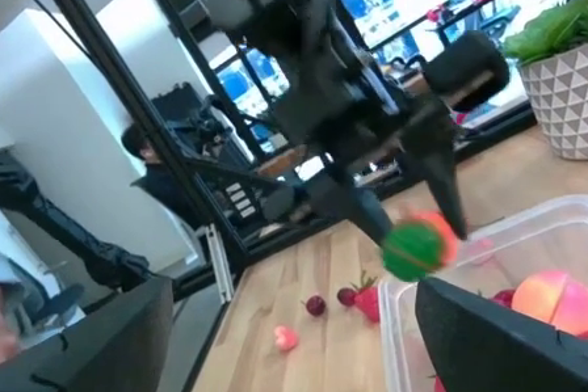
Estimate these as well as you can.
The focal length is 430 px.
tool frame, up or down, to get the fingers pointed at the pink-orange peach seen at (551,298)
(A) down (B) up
(A)
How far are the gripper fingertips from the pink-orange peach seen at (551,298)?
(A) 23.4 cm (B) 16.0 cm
(A)
